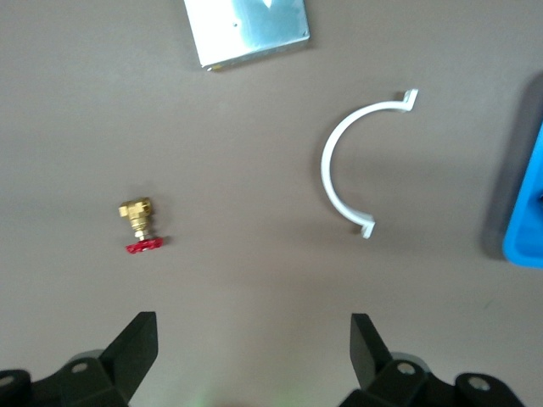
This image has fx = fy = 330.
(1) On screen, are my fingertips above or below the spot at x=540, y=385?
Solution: The fingertips appear above the spot at x=540, y=385 in the camera image.
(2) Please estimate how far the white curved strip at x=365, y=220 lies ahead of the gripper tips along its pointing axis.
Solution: The white curved strip at x=365, y=220: 28.5 centimeters.
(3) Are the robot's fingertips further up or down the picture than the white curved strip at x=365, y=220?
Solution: The robot's fingertips are further down in the picture.
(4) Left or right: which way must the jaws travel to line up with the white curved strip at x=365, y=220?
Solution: Right, as far as I can tell.
